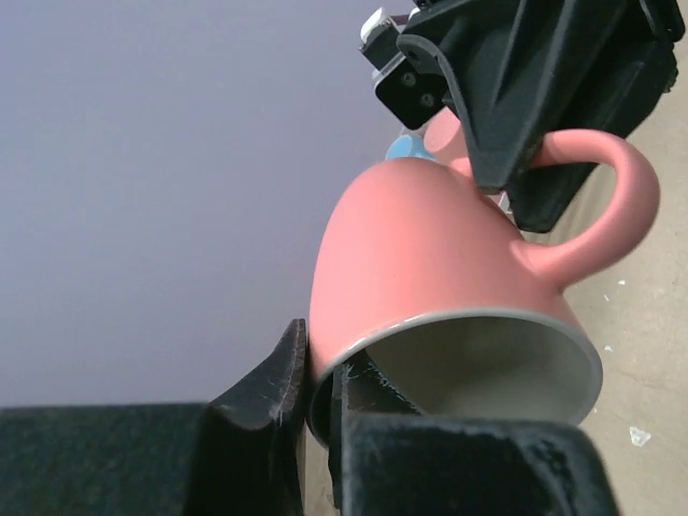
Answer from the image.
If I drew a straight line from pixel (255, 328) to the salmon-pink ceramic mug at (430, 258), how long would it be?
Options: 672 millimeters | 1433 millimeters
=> 672 millimeters
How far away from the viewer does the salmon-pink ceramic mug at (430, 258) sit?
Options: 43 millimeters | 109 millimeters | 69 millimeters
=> 109 millimeters
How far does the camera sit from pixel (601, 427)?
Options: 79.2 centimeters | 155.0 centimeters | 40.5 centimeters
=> 40.5 centimeters
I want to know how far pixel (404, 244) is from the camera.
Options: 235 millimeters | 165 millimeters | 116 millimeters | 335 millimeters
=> 116 millimeters
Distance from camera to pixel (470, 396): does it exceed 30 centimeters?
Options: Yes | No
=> No
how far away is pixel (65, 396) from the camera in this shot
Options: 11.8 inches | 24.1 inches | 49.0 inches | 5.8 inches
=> 24.1 inches
